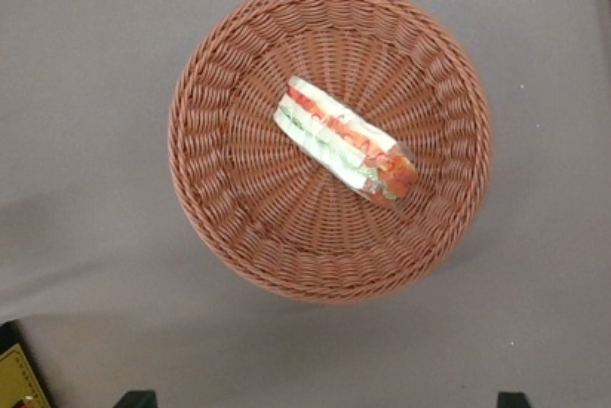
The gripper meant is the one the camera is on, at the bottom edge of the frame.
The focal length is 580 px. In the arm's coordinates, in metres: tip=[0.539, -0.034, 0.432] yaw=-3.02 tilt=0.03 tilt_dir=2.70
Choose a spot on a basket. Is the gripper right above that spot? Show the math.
Basket: at (224, 198)
Spot straight below the gripper: (347, 192)
Offset right in the image ≈ -0.120 m
Offset up in the image ≈ -0.002 m
Image right, in the arm's axes = (cos(yaw), sin(yaw)) = (cos(-3.02), sin(-3.02)) = (-0.993, -0.121)
Image up, in the arm's axes = (-sin(yaw), cos(yaw)) = (0.121, -0.993)
Move = offset right × image right + offset up × image up = -0.120 × (-0.993, -0.121) + (-0.002) × (0.121, -0.993) = (0.119, 0.017) m
Target = tip + move = (0.539, -0.034) + (0.119, 0.017) = (0.658, -0.017) m
Distance to move = √(0.119² + 0.017²) = 0.120 m
Lined up (within 0.02 m)? 0.120 ≥ 0.02, so no
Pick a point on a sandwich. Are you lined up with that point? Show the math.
Sandwich: at (343, 138)
Spot straight below the gripper: (347, 192)
Offset right in the image ≈ -0.001 m
Offset up in the image ≈ 0.058 m
Image right, in the arm's axes = (cos(yaw), sin(yaw)) = (cos(-3.02), sin(-3.02)) = (-0.993, -0.121)
Image up, in the arm's axes = (-sin(yaw), cos(yaw)) = (0.121, -0.993)
Move = offset right × image right + offset up × image up = -0.001 × (-0.993, -0.121) + 0.058 × (0.121, -0.993) = (0.008, -0.057) m
Target = tip + move = (0.539, -0.034) + (0.008, -0.057) = (0.547, -0.091) m
Distance to move = √(0.008² + (-0.057)²) = 0.058 m
Lined up (within 0.02 m)? 0.058 ≥ 0.02, so no
